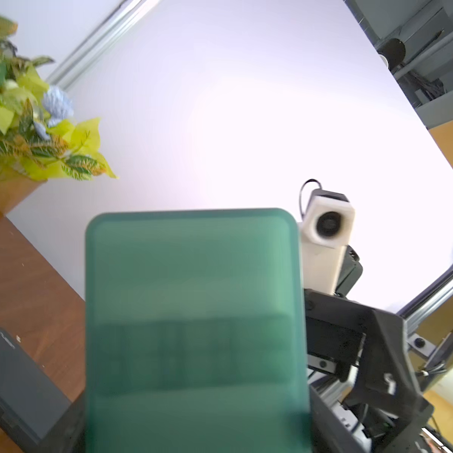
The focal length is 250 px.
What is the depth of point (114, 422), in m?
0.071
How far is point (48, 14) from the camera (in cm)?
51.2
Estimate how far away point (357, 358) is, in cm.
21.3
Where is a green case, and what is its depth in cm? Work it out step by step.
Pixel: (196, 343)
Opposite edges: (86, 331), (304, 331)
Apparent size = 304 − 86 = 218 px
Physical size ≈ 6.4 cm
Distance from the camera = focal length × physical size / apparent size = 250 × 6.4 / 218 = 7.3 cm
